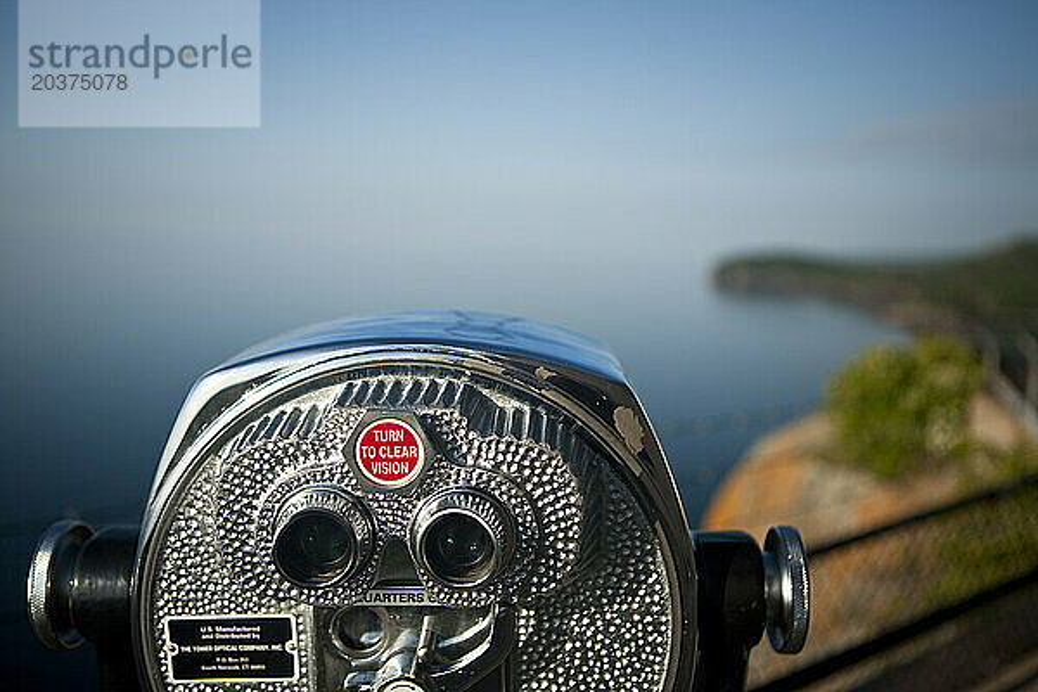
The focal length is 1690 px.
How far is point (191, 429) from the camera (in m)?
0.81
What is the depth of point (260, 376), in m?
0.81
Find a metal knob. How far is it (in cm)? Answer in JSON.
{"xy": [56, 583], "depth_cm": 84.9}
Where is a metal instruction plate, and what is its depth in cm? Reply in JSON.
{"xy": [232, 647], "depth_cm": 81.6}
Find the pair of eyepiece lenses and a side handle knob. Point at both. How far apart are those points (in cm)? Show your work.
Pair of eyepiece lenses: at (348, 535), depth ~ 78.5 cm
Side handle knob: at (786, 590), depth ~ 86.2 cm
Offset across the image ~ 21.8 cm
Depth offset = 86.2 - 78.5 = 7.7 cm
Distance = sqrt(offset across the image**2 + depth offset**2) = sqrt(21.8**2 + 7.7**2) = 23.1 cm
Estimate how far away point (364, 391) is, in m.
0.79
